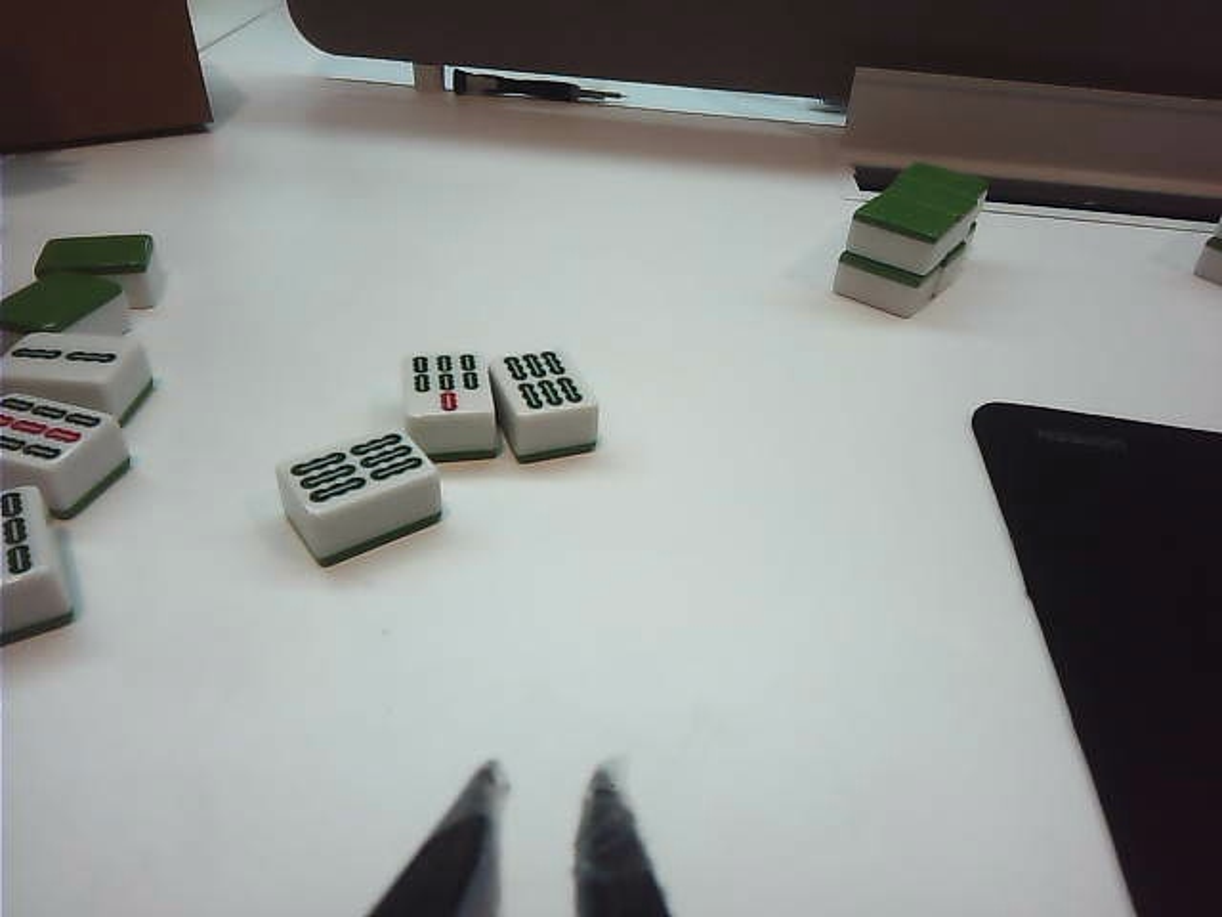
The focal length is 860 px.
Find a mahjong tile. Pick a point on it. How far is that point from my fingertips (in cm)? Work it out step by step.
Where the fingertips would meet: pixel (542, 808), depth: about 9.5 cm
Mahjong tile: pixel (354, 495), depth: about 27.2 cm
Forward = object depth - fingertip depth = 27.2 - 9.5 = 17.7 cm
Right of the fingertips: about -7.6 cm
Down from the fingertips: about -2.7 cm
Distance = sqrt(forward^2 + right^2 + down^2) = sqrt(17.7^2 + (-7.6)^2 + (-2.7)^2) = 19.5 cm
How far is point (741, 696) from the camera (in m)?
0.248
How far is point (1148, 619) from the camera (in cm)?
28.2
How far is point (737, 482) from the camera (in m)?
0.326
